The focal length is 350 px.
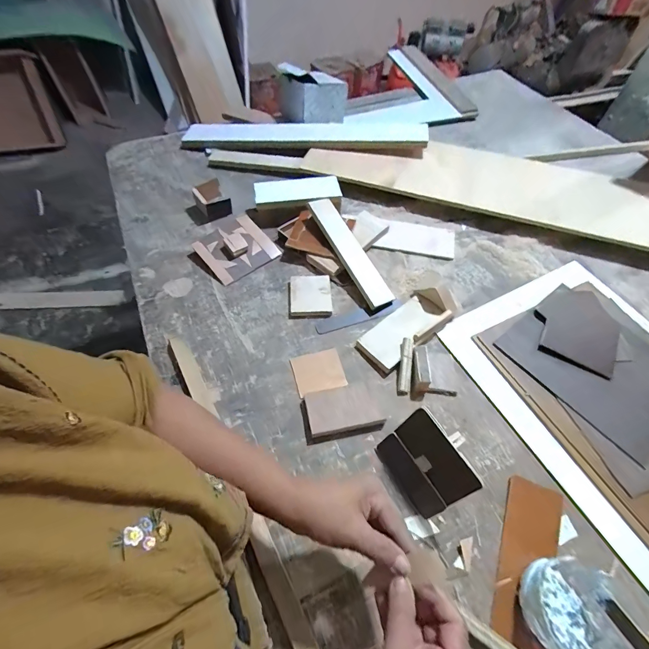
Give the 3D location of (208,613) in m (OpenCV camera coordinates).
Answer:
(-0.083, 0.206, 0.251)

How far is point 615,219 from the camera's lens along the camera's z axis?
68.3 cm

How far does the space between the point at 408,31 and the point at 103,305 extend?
2377mm

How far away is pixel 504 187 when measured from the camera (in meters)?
0.715

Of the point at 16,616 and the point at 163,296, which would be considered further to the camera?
the point at 163,296

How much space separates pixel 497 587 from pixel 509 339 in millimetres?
334

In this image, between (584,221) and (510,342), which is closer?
(510,342)

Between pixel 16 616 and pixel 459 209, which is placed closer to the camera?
pixel 16 616

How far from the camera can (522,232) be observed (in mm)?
695

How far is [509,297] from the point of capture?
2.025ft

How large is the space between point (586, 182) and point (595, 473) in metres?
0.587

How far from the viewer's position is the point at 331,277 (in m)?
0.629

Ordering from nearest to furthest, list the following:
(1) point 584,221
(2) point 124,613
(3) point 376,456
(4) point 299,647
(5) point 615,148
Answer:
(2) point 124,613, (4) point 299,647, (3) point 376,456, (1) point 584,221, (5) point 615,148

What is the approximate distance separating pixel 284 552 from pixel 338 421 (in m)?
0.166

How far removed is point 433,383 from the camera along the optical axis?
0.520m

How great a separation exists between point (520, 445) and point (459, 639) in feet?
0.899

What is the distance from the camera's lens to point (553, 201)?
2.279ft

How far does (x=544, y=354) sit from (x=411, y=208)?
37.2 centimetres

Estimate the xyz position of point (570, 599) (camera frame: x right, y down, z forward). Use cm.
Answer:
(26.6, 29.8, 38.3)

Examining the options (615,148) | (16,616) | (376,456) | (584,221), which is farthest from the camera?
(615,148)

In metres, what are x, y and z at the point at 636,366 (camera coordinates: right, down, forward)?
(0.467, 0.064, 0.531)

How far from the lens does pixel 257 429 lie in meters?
0.483

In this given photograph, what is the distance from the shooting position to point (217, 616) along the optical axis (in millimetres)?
261
